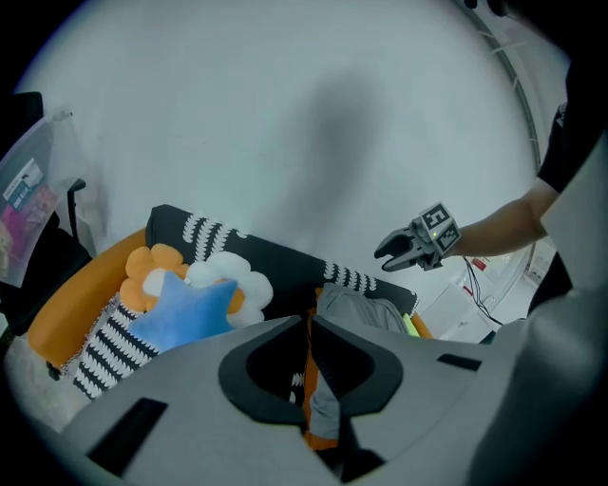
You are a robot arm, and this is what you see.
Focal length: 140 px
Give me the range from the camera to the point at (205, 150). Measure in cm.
Approx. 40.2 cm
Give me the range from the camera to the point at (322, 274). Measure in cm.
Approx. 60.7 cm
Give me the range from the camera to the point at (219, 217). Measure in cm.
Approx. 52.4 cm
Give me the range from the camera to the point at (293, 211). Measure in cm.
Approx. 53.8 cm
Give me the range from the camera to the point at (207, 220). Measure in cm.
Approx. 48.9 cm
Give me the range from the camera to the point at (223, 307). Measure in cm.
Approx. 36.7 cm
